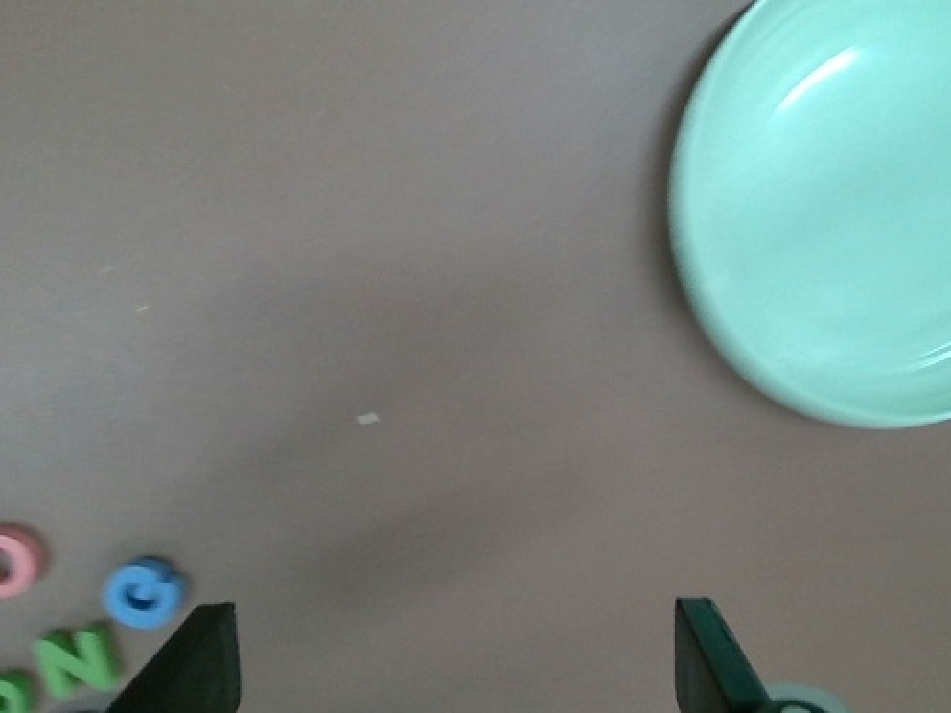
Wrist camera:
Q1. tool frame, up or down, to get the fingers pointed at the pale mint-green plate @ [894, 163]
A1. Move up.

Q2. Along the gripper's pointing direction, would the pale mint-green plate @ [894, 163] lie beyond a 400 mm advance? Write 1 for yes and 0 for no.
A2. 0

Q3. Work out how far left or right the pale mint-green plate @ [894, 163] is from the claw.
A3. My estimate is 176 mm to the right.

